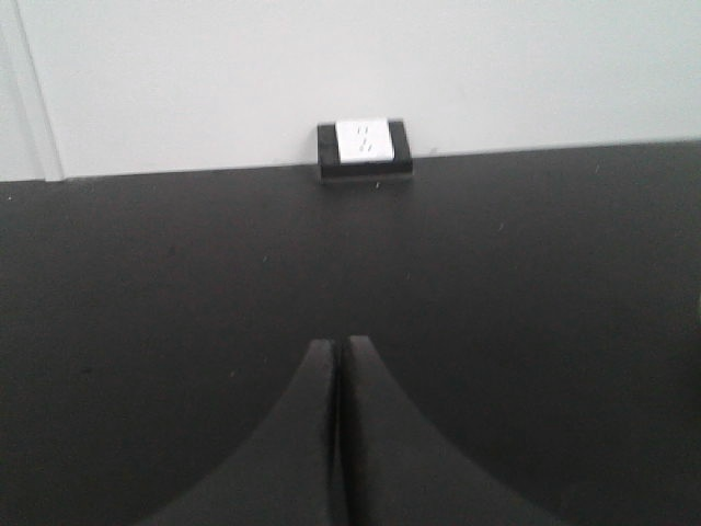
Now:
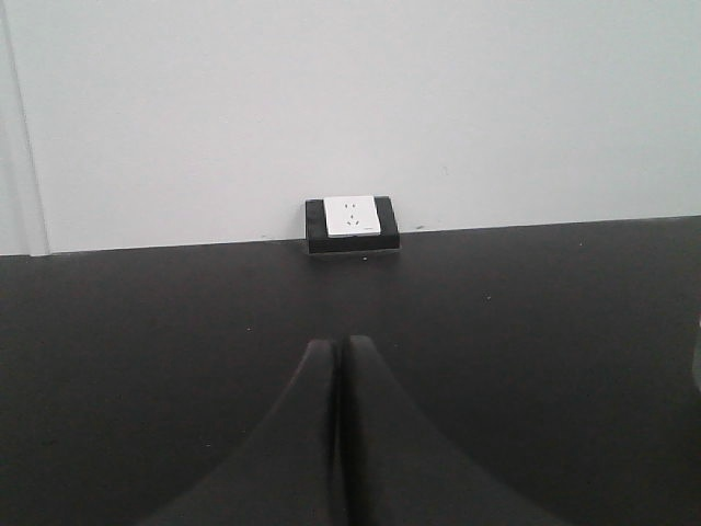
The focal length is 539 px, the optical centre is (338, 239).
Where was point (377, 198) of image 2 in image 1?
[390, 121]
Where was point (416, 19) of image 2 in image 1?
out of view
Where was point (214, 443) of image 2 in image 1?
[236, 375]
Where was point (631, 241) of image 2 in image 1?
[649, 165]
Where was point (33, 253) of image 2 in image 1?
[48, 178]
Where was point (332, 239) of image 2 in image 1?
[344, 166]
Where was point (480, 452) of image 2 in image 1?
[485, 385]
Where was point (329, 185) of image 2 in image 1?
[341, 107]
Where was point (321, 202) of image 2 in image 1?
[333, 127]
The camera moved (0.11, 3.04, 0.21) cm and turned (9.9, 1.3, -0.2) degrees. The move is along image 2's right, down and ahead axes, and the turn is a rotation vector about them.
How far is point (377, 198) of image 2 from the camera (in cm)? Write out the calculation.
Same point in image 1: (390, 121)
Lens distortion: small
Corrected for the turn = (390, 121) rotated by (-9.9, -1.3, 0.2) degrees = (377, 216)
Disparity in y = 216 − 198 = 18 px
Pixels from centre = 216 − 239 = -23 px
Depth = (focal length × move down − pixels from centre × move ahead) ÷ disparity = (539 × 3.04 − (-23) × 0.21) ÷ 18 = (1638.56 − (-4.83)) ÷ 18 = 1643.39 ÷ 18 = 91.3 cm
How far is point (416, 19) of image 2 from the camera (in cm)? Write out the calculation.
Same point in image 1: out of view, so can't triangulate
Depth by eye ≈ 85.5 cm
